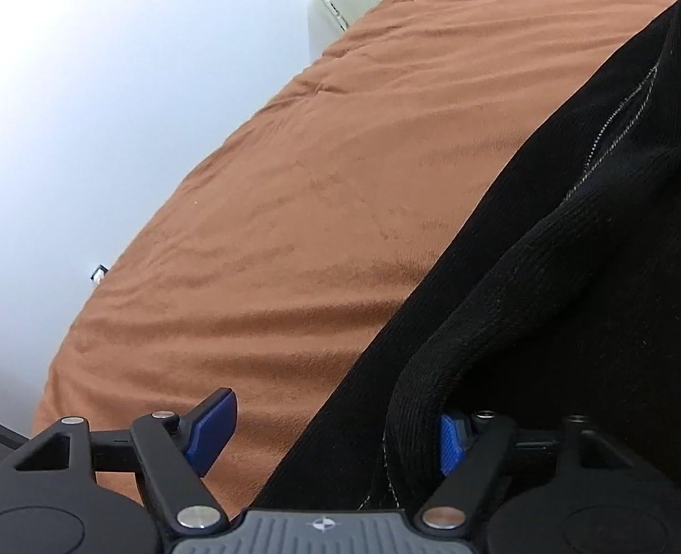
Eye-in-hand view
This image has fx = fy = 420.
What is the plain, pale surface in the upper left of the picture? It is a white wall.
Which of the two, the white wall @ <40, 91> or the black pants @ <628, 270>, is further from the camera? the white wall
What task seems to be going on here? The gripper seems to be handling a piece of black clothing or fabric, perhaps to fold or move it.
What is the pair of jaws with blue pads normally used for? It is used for gripping and picking things up.
